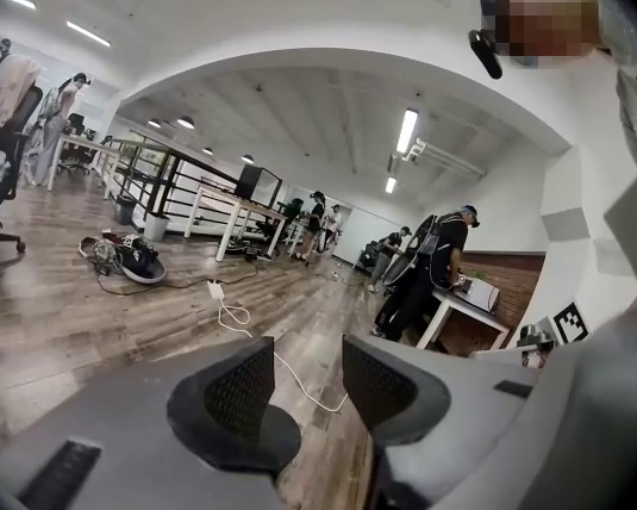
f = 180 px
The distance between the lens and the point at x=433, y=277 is 1.54 m.
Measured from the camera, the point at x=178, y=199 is 1.97 m away.
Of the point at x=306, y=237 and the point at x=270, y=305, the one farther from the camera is the point at x=306, y=237.
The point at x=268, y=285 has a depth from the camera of 2.01 m.
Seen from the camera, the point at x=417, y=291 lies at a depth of 1.61 m.
